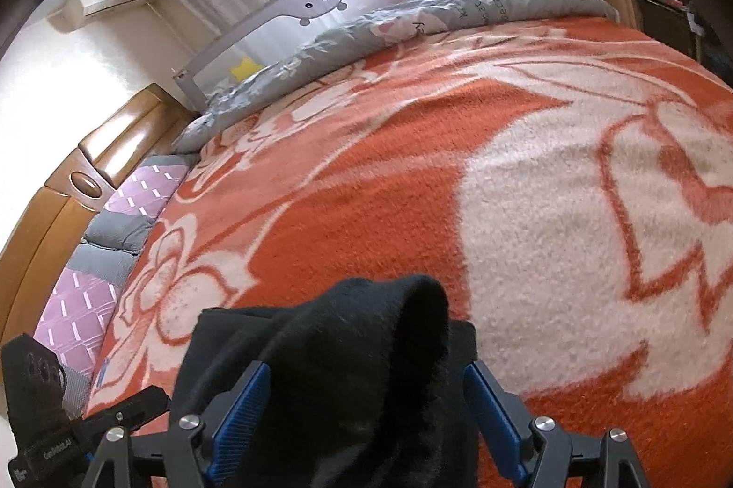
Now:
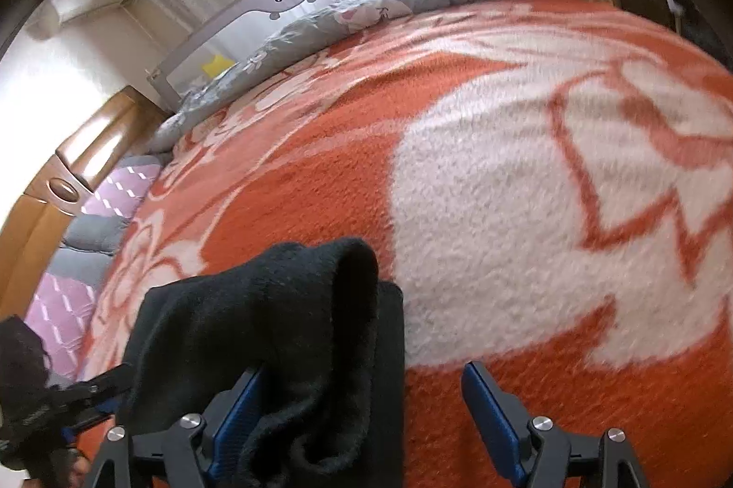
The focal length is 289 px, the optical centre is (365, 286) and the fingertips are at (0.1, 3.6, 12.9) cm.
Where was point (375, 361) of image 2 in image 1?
[448, 398]
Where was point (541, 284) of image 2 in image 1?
[593, 329]
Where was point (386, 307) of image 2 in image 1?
[461, 344]
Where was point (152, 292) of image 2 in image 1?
[207, 317]
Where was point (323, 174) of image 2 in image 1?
[385, 202]
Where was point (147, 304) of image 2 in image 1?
[202, 329]
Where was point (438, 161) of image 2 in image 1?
[502, 204]
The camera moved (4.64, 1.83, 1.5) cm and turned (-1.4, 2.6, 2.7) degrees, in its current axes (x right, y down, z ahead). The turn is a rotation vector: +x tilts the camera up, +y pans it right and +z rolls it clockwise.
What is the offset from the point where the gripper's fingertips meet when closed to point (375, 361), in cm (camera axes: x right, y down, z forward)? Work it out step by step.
In image 1: (448, 398)
Lens distortion: too large to triangulate
Depth by eye ≈ 14.4 cm
Right of the camera = (x - centre x) × depth / focal length = (375 - 365) × 14.4 / 289 = 0.5 cm
Down from the camera = (y - centre y) × depth / focal length = (361 - 286) × 14.4 / 289 = 3.7 cm
Offset = (right, down, depth) - fingertips = (0.5, 3.7, 14.4) - (0.1, 3.6, 12.9) = (0.4, 0.1, 1.5) cm
Between the fingers? maybe
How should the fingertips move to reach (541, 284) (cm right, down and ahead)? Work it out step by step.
In image 1: (593, 329)
Lens distortion: too large to triangulate
Depth by eye ≈ 12.9 cm
Right of the camera ≈ 9.1 cm
Down from the camera ≈ -0.1 cm
Offset = (right, down, depth) - fingertips = (9.1, -0.1, 12.9) - (0.1, 3.6, 12.9) = (9.0, -3.7, 0.0) cm
Between the fingers? no
